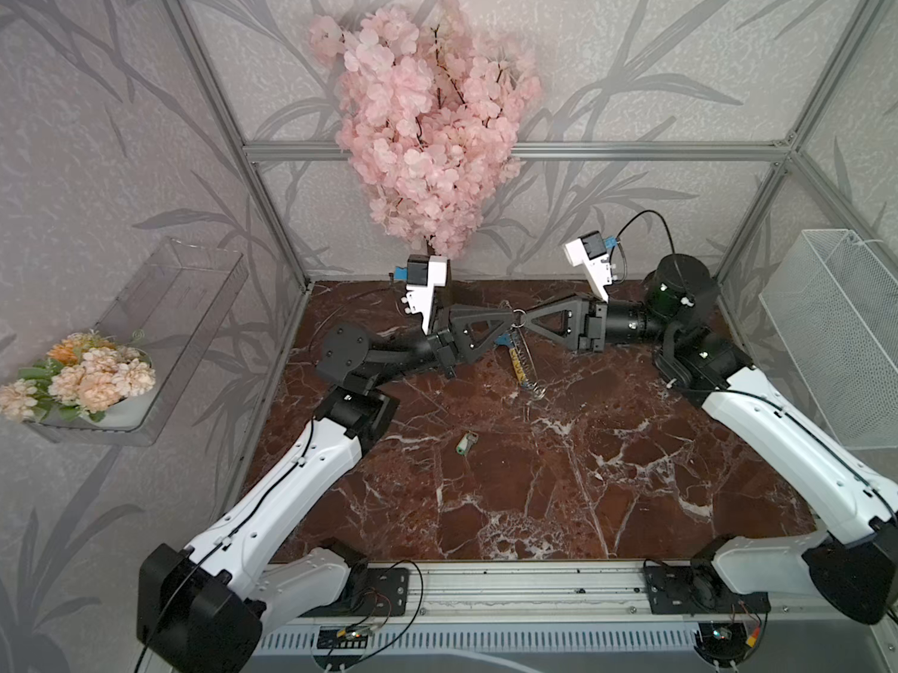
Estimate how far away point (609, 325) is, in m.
0.55
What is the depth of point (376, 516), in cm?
83.5
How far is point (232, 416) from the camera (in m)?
0.96
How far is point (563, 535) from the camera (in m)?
0.81
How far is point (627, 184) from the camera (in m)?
1.06
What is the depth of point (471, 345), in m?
0.56
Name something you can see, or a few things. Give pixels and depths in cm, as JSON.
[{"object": "key with green tag", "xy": [468, 439], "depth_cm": 92.8}, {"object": "pink cherry blossom tree", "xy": [429, 138], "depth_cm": 76.3}, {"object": "white wire mesh basket", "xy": [855, 371], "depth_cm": 79.1}]
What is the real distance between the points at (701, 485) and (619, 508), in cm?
17.6
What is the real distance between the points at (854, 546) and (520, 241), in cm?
91.8
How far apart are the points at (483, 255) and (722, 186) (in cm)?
61.6
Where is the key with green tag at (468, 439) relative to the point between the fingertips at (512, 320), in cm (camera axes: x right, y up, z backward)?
-7.6, -25.6, -37.2
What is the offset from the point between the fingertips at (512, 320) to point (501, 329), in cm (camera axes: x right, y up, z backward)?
-1.4, -1.2, 0.1
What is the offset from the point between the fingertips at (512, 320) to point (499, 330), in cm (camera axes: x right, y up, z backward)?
-1.6, -1.3, 0.1
